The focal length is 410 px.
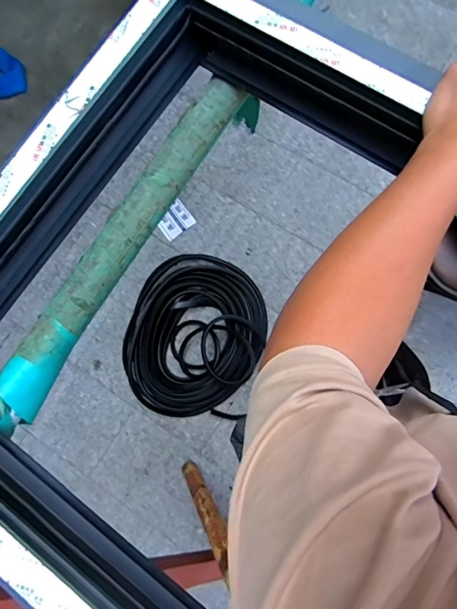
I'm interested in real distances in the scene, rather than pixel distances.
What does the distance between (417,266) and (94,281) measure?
343 millimetres

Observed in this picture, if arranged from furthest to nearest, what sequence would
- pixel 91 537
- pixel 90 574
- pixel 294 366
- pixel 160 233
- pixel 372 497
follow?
pixel 160 233 → pixel 91 537 → pixel 90 574 → pixel 294 366 → pixel 372 497

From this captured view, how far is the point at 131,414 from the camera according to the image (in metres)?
1.488

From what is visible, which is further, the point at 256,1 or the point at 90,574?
the point at 256,1

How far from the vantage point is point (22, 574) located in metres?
0.355

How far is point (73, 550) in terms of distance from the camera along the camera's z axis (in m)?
0.382

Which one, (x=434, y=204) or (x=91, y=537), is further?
(x=91, y=537)

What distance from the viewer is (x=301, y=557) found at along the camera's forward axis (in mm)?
163

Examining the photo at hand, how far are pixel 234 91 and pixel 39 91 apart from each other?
1593mm

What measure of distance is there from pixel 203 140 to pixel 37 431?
1.351m

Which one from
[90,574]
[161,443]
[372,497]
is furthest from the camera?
[161,443]

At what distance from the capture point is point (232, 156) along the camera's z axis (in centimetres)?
162.8

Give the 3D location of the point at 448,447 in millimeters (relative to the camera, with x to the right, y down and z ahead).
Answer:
(177, 115, 328)

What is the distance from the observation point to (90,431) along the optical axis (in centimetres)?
148.4

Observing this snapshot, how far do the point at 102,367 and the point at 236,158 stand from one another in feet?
3.163

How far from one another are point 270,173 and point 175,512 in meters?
1.295

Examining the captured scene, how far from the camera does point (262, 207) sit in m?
1.581

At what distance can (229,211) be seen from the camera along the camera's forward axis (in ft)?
5.191

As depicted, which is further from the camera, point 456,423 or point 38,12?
point 38,12

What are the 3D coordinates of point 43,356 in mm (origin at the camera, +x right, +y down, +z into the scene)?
(-212, 59, 465)

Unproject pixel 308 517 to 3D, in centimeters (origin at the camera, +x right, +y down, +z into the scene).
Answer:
(3.4, 9.1, 17.5)

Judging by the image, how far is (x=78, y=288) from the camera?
473 millimetres

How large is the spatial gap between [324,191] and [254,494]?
4.858 feet
